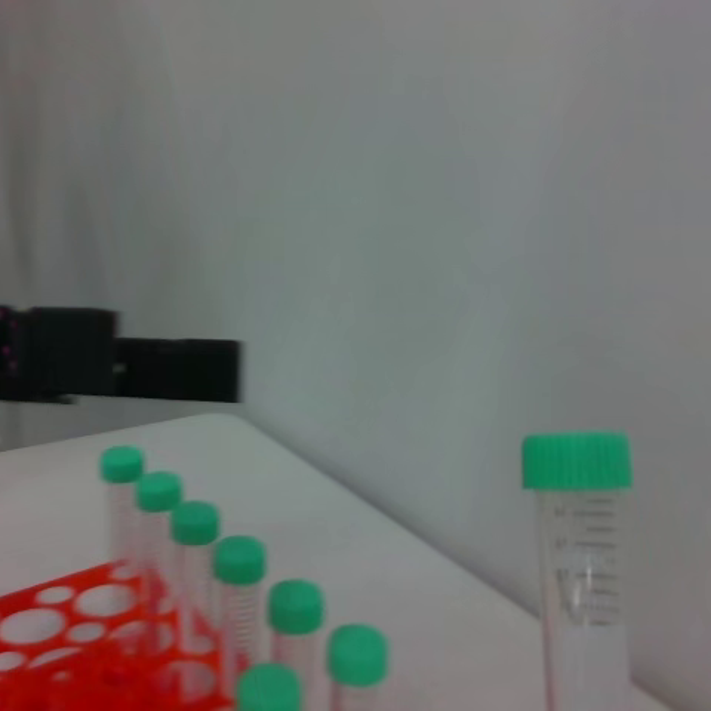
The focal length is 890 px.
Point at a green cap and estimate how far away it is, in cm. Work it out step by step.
Position in the image: (357, 652)
Edge pixels: (328, 656), (388, 656)
Apparent span = 388 - 328 = 60 px
Physical span ≈ 2.1 cm
Depth = focal length · physical span / apparent span = 890 · 2.1 / 60 = 31.1 cm
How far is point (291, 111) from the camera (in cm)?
65.6
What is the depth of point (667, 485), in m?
0.469
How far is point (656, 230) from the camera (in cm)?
44.7
